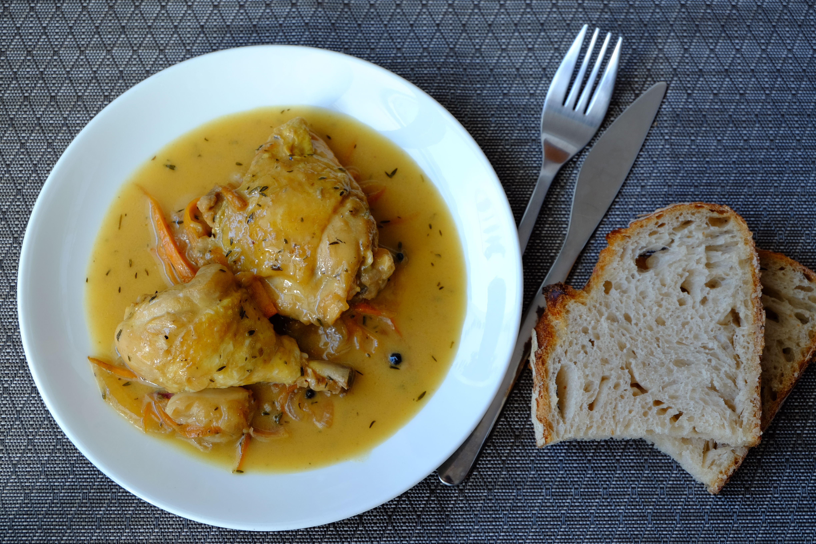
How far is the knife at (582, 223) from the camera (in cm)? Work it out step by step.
Opposite edges: (648, 89), (440, 480)
Physical span parallel to the image plane ≈ 20.9 cm
Span in the image = √((648 − 440)² + (480 − 89)²) = 443 px
Focal length ≈ 1310 px
Distance = focal length × physical span / span in the image = 1310 × 20.9 / 443 = 61.8 cm
